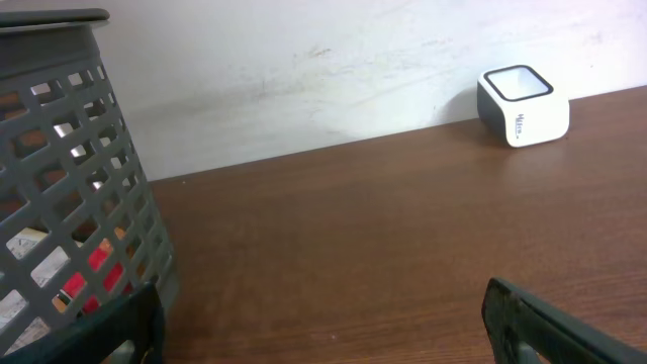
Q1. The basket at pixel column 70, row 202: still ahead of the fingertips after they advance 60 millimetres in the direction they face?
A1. yep

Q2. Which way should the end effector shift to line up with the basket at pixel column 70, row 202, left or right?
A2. left

